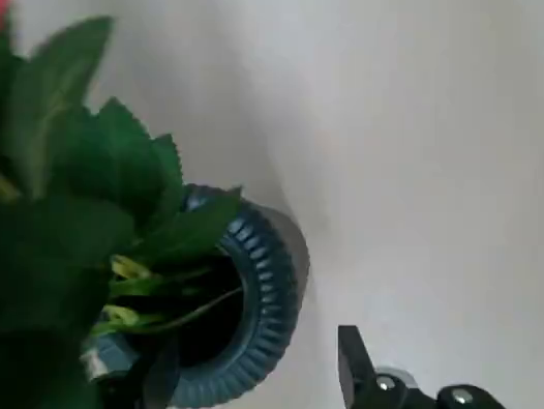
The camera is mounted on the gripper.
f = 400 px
Estimate the camera's range to the surface at (40,299). Answer: Around 102 millimeters
how far away is the surface at (284,404) from the camera in this shot Answer: Around 349 millimeters
The surface at (448,301) is how far from the surface at (489,204)? Answer: Around 92 millimeters
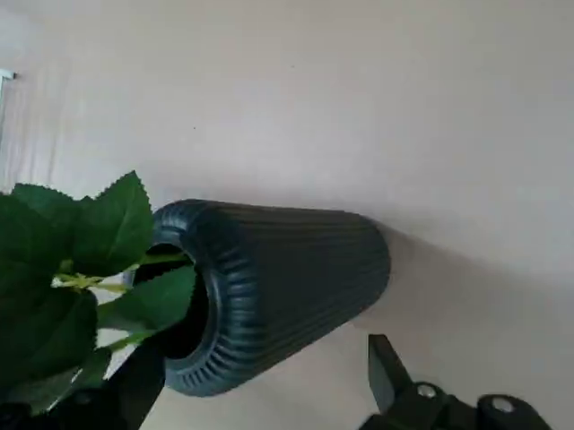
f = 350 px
Estimate the camera's range to the surface at (282,216). Answer: Around 200 millimeters
how far away is the surface at (258,382) from the camera in this shot Answer: Around 373 millimeters
The surface at (90,359) is how far from the surface at (356,98)? Answer: Around 288 millimeters
